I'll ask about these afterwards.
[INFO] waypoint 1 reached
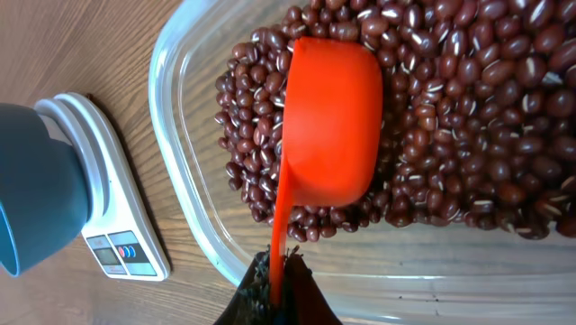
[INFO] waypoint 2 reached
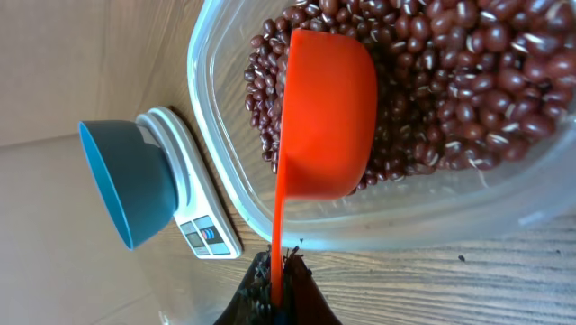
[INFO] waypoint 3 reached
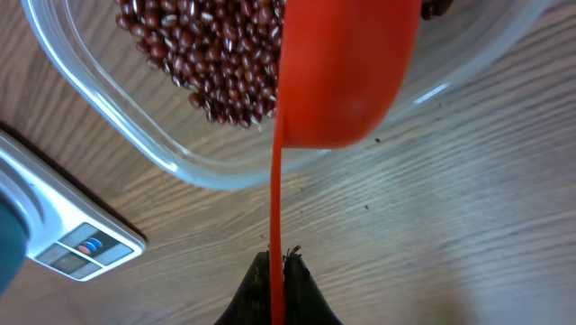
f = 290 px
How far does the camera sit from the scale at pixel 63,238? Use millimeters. Roughly 297 millimetres from the viewpoint.
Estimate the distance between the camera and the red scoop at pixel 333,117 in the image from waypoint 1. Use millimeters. 94 millimetres.
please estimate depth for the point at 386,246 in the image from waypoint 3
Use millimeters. Maybe 236 millimetres.
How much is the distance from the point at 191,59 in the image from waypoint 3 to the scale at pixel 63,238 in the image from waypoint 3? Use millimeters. 273 millimetres
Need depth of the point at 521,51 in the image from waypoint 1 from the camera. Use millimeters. Estimated at 77 millimetres.
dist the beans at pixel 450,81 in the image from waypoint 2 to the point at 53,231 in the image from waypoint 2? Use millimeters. 1175 millimetres or so.
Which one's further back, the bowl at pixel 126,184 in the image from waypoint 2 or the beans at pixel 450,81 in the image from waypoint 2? Looks like the bowl.
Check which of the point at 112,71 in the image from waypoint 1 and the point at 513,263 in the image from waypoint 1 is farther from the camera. The point at 112,71 in the image from waypoint 1 is the more distant one.
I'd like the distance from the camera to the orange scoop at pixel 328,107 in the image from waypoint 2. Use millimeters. Its depth is about 93 millimetres.
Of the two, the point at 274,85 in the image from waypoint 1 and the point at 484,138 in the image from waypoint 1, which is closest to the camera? The closer one is the point at 484,138 in the image from waypoint 1.
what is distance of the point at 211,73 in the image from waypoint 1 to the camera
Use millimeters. Approximately 205 millimetres.
